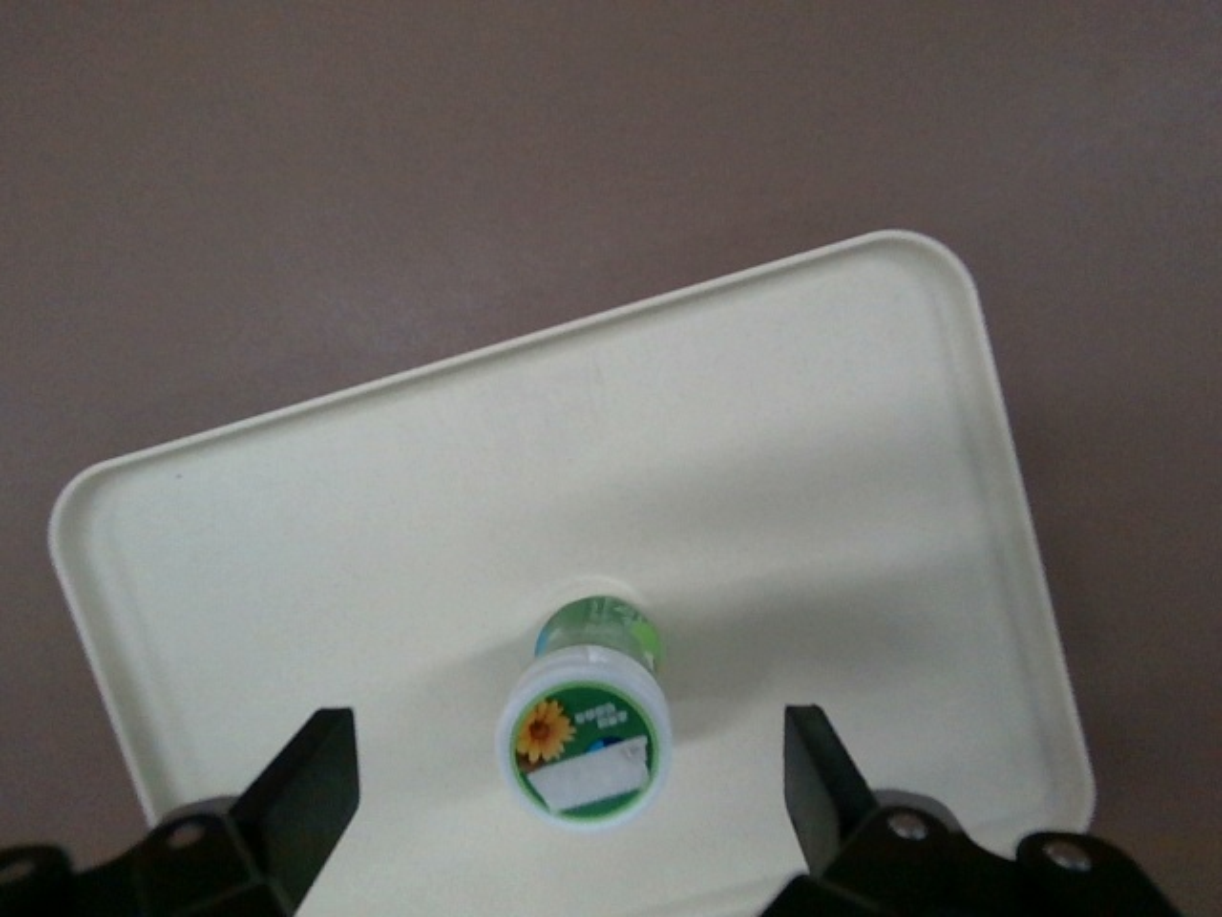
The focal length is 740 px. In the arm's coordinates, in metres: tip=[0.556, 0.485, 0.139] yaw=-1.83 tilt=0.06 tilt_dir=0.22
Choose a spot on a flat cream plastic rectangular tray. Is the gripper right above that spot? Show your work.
Flat cream plastic rectangular tray: pixel (804, 459)
Where the gripper would land: (608, 563)
Error right in the image ≈ 0.080 m
Error up in the image ≈ 0.042 m
Image right, in the arm's axes = (cos(yaw), sin(yaw)) = (cos(-1.83), sin(-1.83)) = (-0.256, -0.967)
Image up, in the arm's axes = (-sin(yaw), cos(yaw)) = (0.967, -0.256)
Move = error right × image right + error up × image up = 0.080 × (-0.256, -0.967) + 0.042 × (0.967, -0.256) = (0.020, -0.088) m
Target = tip + move = (0.556, 0.485) + (0.020, -0.088) = (0.576, 0.397) m
Distance to move = √(0.020² + (-0.088)²) = 0.090 m
Lined up (within 0.02 m)? 0.090 ≥ 0.02, so no
